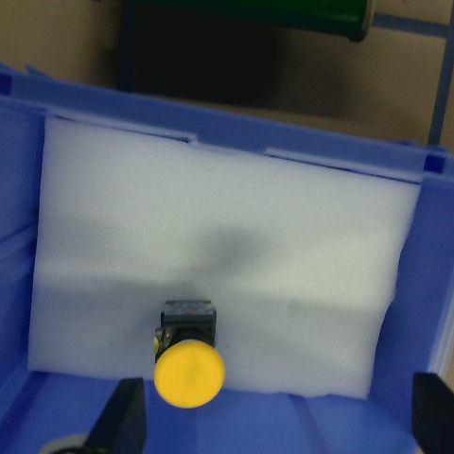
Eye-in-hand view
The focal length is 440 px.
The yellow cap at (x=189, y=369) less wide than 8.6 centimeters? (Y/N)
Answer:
Y
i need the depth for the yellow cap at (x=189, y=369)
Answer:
Relative to the camera, the yellow cap at (x=189, y=369) sits at a depth of 23.9 centimeters.
